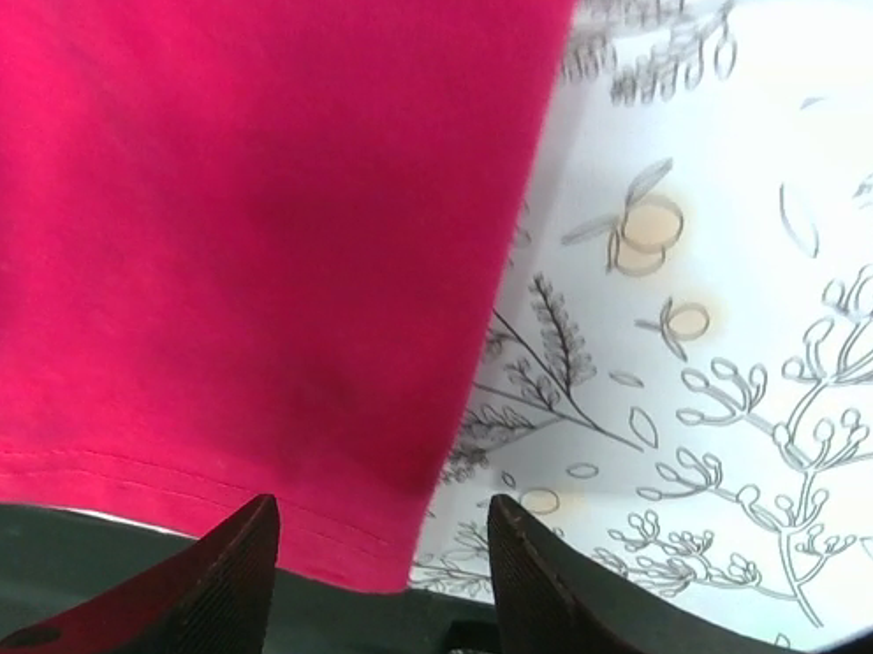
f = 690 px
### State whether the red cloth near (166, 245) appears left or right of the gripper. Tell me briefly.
The lateral correction needed for the red cloth near (166, 245) is to the left.

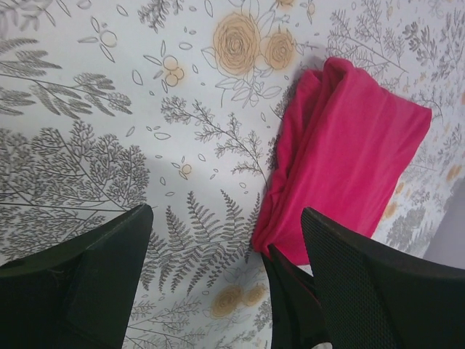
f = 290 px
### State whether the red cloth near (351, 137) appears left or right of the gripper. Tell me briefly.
The lateral correction needed for the red cloth near (351, 137) is to the right.

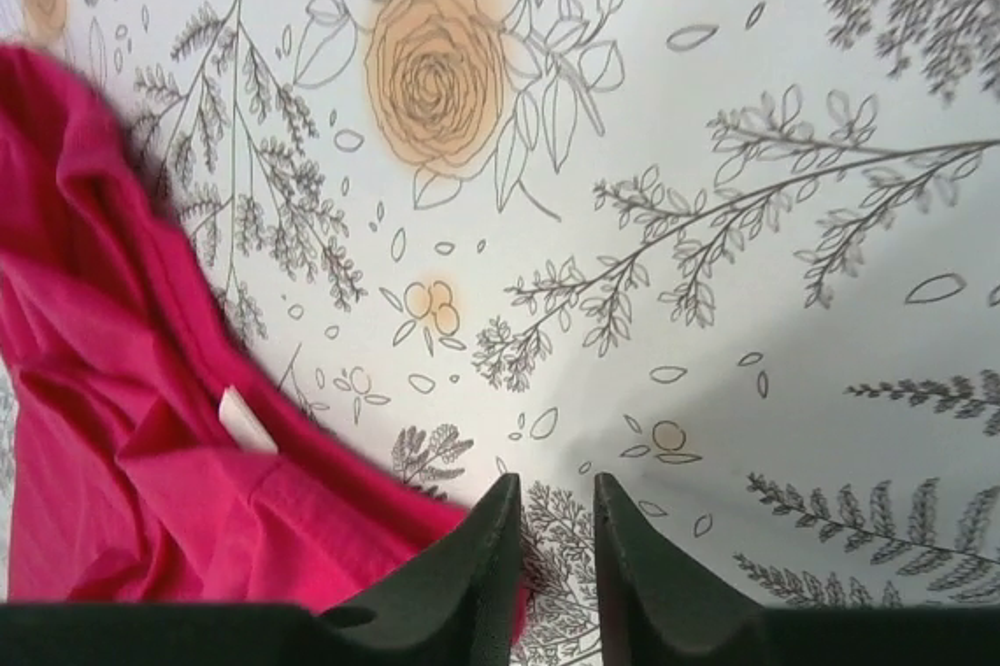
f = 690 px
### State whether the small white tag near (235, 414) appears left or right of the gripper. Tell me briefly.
The lateral correction needed for the small white tag near (235, 414) is to the left.

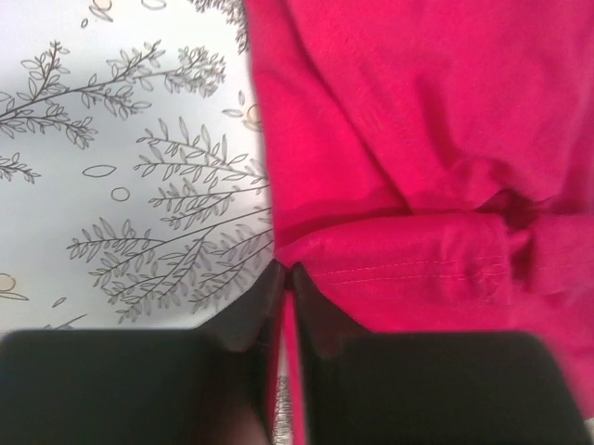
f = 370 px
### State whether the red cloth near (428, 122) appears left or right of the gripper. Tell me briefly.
The lateral correction needed for the red cloth near (428, 122) is to the right.

